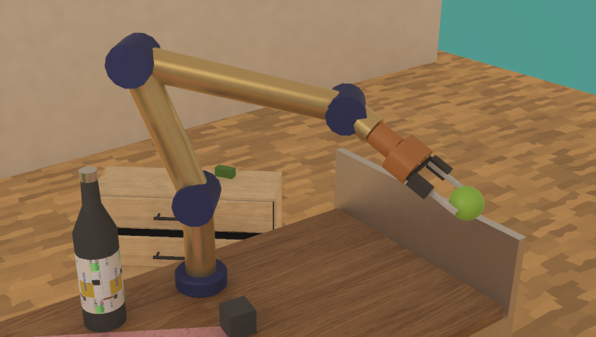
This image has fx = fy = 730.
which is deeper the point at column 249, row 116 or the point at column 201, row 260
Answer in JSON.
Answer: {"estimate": "point at column 249, row 116"}
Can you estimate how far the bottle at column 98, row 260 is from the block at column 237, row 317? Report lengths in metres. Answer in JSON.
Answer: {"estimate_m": 0.26}
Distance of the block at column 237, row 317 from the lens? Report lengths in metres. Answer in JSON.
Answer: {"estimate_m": 1.27}
